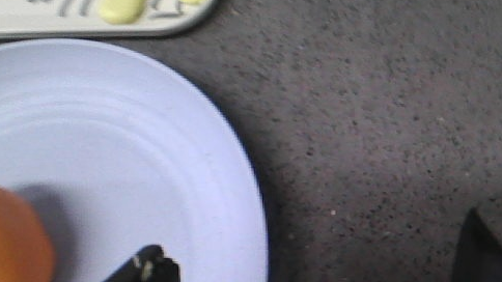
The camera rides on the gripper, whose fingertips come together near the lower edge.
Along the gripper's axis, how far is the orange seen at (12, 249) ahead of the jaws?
Along the gripper's pointing direction, the orange seen at (12, 249) lies ahead of the fingertips by 7.5 centimeters.

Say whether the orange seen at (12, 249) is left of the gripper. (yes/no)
Yes.

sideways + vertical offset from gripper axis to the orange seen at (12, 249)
Aligning the claw with the orange seen at (12, 249) in the gripper's own frame takes 11.6 centimeters to the left and 4.1 centimeters down.

